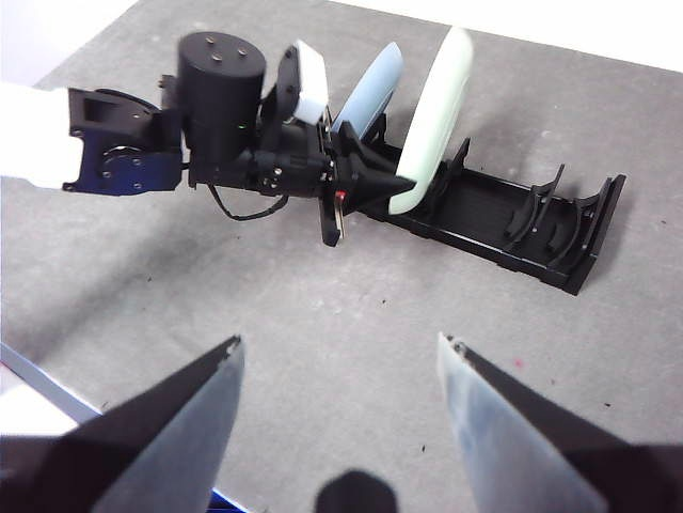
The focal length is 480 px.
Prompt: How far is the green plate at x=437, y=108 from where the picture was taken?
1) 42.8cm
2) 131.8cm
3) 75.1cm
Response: 1) 42.8cm

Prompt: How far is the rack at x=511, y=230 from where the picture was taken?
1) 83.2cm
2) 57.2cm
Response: 2) 57.2cm

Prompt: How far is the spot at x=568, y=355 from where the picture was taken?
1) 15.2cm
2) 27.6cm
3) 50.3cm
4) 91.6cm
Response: 3) 50.3cm

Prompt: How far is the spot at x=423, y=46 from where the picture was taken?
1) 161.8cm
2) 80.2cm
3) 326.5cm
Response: 2) 80.2cm

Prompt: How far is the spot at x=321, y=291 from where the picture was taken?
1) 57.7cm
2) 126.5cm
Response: 1) 57.7cm

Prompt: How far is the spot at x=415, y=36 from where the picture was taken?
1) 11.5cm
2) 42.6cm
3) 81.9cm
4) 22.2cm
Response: 3) 81.9cm

